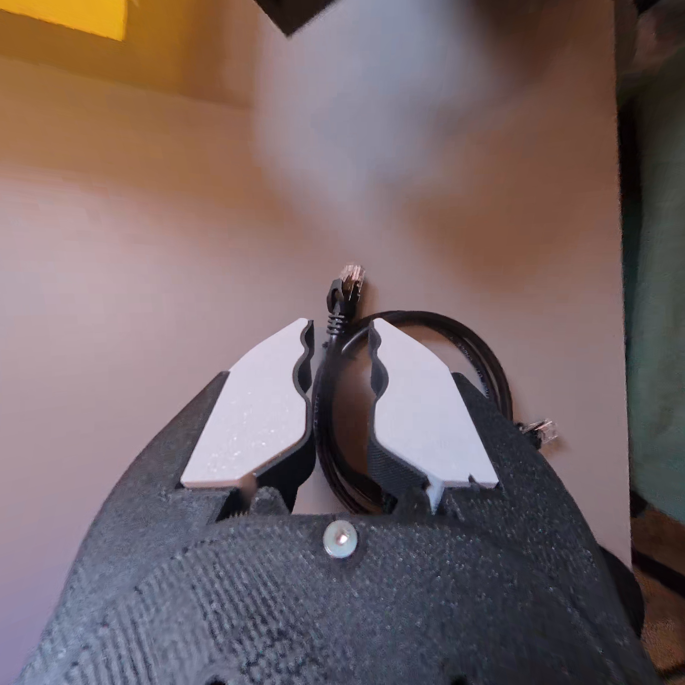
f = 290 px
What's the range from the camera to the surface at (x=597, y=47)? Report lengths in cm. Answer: 19.3 cm
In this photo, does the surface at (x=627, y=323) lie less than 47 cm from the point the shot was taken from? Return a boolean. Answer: true
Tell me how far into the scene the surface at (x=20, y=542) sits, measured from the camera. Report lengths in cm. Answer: 13.2 cm
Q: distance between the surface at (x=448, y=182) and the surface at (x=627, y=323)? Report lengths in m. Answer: 0.162 m
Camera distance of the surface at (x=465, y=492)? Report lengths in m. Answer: 0.061 m
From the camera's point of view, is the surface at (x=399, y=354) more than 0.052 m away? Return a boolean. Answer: true
